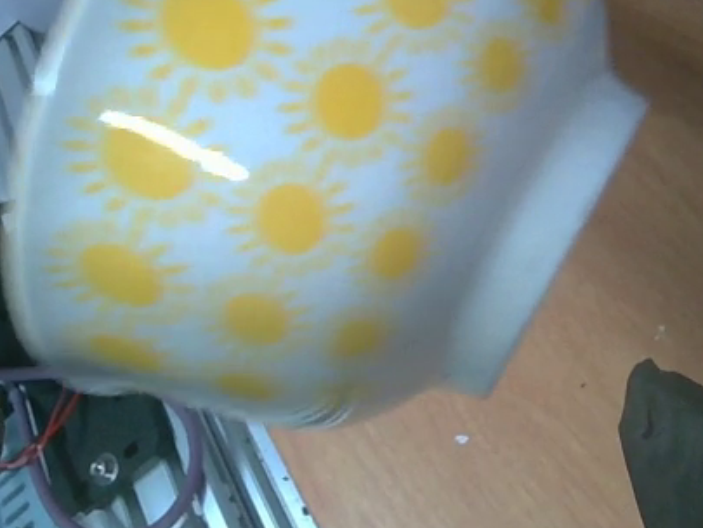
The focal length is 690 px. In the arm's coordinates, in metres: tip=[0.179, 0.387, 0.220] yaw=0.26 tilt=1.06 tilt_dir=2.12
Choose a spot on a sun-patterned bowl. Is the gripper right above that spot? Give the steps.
Sun-patterned bowl: at (313, 87)
Spot straight below the gripper: (311, 409)
Error right in the image: about 0.018 m
Error up in the image: about 0.027 m
Image right, in the arm's axes = (cos(yaw), sin(yaw)) = (cos(0.26), sin(0.26)) = (0.966, 0.257)
Image up, in the arm's axes = (-sin(yaw), cos(yaw)) = (-0.257, 0.966)
Move = error right * image right + error up * image up = 0.018 * (0.966, 0.257) + 0.027 * (-0.257, 0.966) = (0.010, 0.031) m
Target = tip + move = (0.179, 0.387) + (0.010, 0.031) = (0.189, 0.418) m
Distance to move = sqrt(0.010^2 + 0.031^2) = 0.033 m
Lined up (within 0.02 m)? 0.033 >= 0.02, so no
